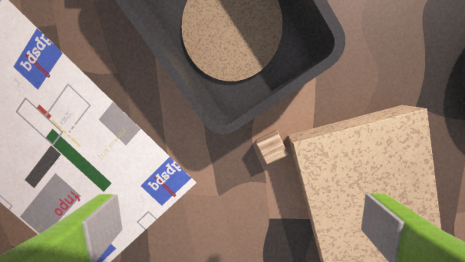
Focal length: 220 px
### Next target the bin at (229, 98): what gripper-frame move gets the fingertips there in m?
Left: 0.01 meters, up: 0.04 meters, forward: 0.13 meters

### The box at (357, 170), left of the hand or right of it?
Right

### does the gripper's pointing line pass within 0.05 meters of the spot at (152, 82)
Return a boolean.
False

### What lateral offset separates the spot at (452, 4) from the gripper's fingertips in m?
Right: 0.17 meters

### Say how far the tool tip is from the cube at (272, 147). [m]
0.11 meters

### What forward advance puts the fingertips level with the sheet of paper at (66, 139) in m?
0.15 meters

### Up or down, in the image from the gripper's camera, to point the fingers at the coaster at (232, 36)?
Up

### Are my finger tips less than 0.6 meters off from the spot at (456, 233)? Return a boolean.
True

